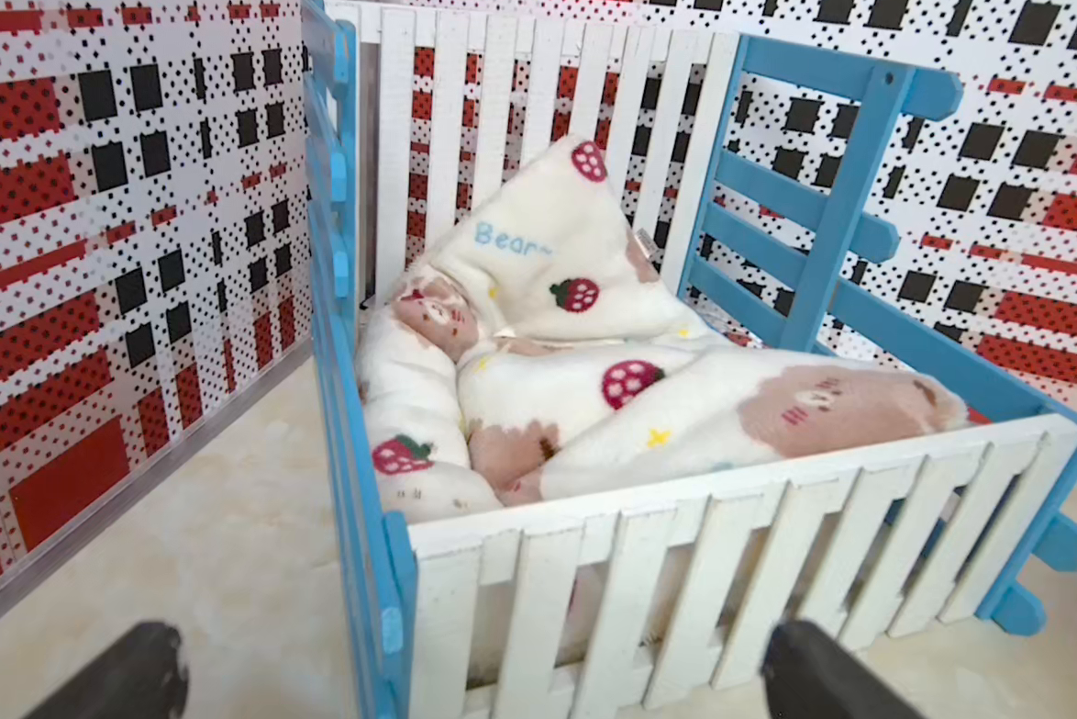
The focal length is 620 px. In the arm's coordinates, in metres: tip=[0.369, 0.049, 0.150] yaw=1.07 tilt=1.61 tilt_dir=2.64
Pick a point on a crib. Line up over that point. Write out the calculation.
Crib: pixel (888, 538)
Where the gripper would land: below the image
Gap right in the image ≈ 0.170 m
Gap up in the image ≈ 0.115 m
Image right, in the arm's axes = (cos(yaw), sin(yaw)) = (cos(1.07), sin(1.07)) = (0.480, 0.877)
Image up, in the arm's axes = (-sin(yaw), cos(yaw)) = (-0.877, 0.480)
Move = gap right * image right + gap up * image up = 0.170 * (0.480, 0.877) + 0.115 * (-0.877, 0.480) = (-0.019, 0.204) m
Target = tip + move = (0.369, 0.049) + (-0.019, 0.204) = (0.350, 0.253) m
Distance to move = sqrt((-0.019)^2 + 0.204^2) = 0.205 m
Lined up before moving (within 0.02 m)? 0.205 >= 0.02, so no
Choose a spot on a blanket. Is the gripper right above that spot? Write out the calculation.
Blanket: pixel (545, 377)
Where the gripper would land: below the image
Gap right in the image ≈ 0.049 m
Gap up in the image ≈ 0.209 m
Image right, in the arm's axes = (cos(yaw), sin(yaw)) = (cos(1.07), sin(1.07)) = (0.480, 0.877)
Image up, in the arm's axes = (-sin(yaw), cos(yaw)) = (-0.877, 0.480)
Move = gap right * image right + gap up * image up = 0.049 * (0.480, 0.877) + 0.209 * (-0.877, 0.480) = (-0.160, 0.143) m
Target = tip + move = (0.369, 0.049) + (-0.160, 0.143) = (0.209, 0.192) m
Distance to move = sqrt((-0.160)^2 + 0.143^2) = 0.215 m
Lined up (within 0.02 m)? 0.215 >= 0.02, so no
